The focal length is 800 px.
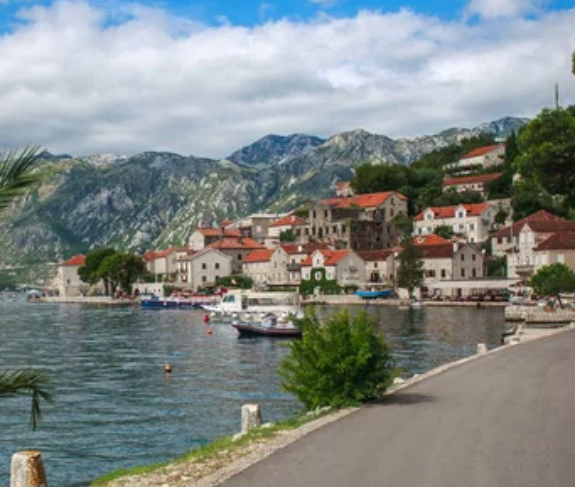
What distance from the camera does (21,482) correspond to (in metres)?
10.3

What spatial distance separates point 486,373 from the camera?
2050 centimetres

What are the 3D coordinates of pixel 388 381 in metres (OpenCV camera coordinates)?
(2.06, 2.81, 16.06)

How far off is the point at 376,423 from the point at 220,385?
873 inches

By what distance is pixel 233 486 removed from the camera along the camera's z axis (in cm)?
924

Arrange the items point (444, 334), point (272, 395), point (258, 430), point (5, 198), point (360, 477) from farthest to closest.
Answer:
point (444, 334) > point (272, 395) > point (258, 430) > point (360, 477) > point (5, 198)

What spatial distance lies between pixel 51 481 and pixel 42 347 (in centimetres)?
4014

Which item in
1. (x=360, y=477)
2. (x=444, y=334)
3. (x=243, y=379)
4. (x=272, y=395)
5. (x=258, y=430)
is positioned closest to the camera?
(x=360, y=477)

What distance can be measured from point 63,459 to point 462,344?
35870mm

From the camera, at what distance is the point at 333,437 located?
12167 mm

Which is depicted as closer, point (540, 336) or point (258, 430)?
point (258, 430)

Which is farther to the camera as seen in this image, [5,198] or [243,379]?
[243,379]

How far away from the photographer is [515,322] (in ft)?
215

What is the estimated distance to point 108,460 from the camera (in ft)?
62.1

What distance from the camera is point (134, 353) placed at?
50308 mm

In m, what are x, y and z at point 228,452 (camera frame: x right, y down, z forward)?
(-0.90, 3.18, 12.02)

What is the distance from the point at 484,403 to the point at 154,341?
47582 mm

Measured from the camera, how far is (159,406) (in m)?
28.0

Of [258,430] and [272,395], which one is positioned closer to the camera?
[258,430]

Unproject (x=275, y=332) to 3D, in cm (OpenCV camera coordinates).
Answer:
(-91, 704, 6264)

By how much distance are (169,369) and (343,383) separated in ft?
77.9

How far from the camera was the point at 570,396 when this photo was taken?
15727 millimetres

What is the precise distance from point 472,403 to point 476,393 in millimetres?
1507
